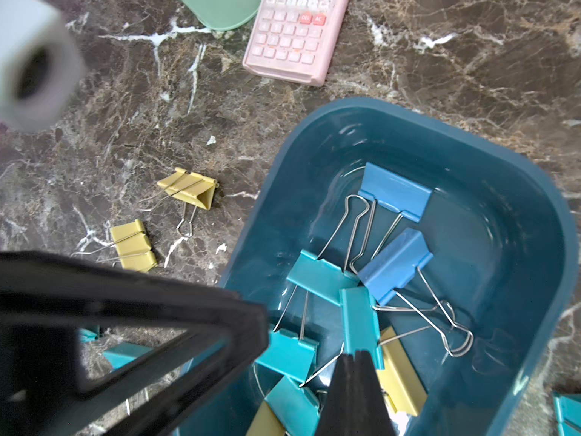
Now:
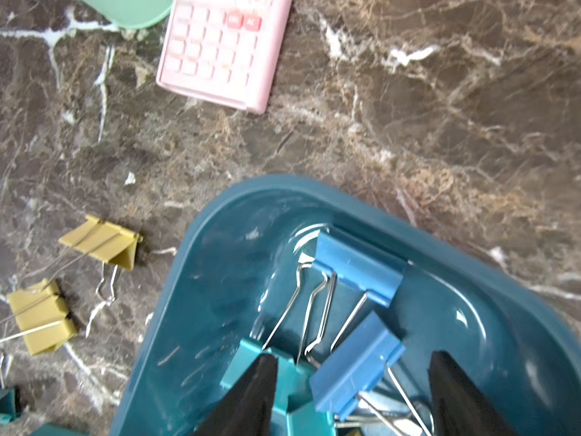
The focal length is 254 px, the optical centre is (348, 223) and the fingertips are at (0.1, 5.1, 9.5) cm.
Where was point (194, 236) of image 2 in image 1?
[286, 147]
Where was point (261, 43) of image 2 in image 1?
[325, 33]
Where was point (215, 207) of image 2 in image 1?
[302, 126]
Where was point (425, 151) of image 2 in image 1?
[447, 108]
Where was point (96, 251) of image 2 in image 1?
[185, 190]
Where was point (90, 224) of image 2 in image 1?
[178, 174]
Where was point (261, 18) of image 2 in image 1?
[326, 16]
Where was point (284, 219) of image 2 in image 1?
[339, 155]
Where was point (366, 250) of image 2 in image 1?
[402, 175]
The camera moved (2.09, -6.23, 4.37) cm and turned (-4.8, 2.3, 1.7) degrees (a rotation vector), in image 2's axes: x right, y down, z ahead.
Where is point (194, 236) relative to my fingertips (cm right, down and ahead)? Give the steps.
Match in image 1: (286, 147)
Lens distortion: small
With the camera's turn undone = (286, 147) rotated by (4.8, -2.3, -1.7) degrees = (270, 124)
Disparity in y = 124 - 236 = -112 px
Pixels from centre = 124 - 223 = -99 px
Depth = (focal length * move down - pixels from centre * move ahead) / disparity = (254 * (-6.23) - (-99) * 4.37) / (-112) = (-1582.42 - (-432.63)) / (-112) = -1149.79 / (-112) = 10.3 cm
Right of the camera = (x - centre x) * depth / focal length = (194 - 348) * 10.3 / 254 = -6.2 cm
Down from the camera = (y - centre y) * depth / focal length = (236 - 223) * 10.3 / 254 = 0.5 cm
From the fingertips = (right, down, depth) - fingertips = (-6.2, 0.5, 10.3) - (0.1, 5.1, 9.5) = (-6.3, -4.6, 0.8) cm
If I closed now, would that point be between the fingertips? no
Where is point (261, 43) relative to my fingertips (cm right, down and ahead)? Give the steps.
Match in image 1: (325, 33)
Lens distortion: small, but non-square pixels can throw off triangulation
Depth by eye ~ 15.6 cm
Right of the camera ~ -5.4 cm
Down from the camera ~ -10.3 cm
From the fingertips = (right, down, depth) - fingertips = (-5.4, -10.3, 15.6) - (0.1, 5.1, 9.5) = (-5.5, -15.4, 6.1) cm
If I closed now, would that point be between the fingertips? no
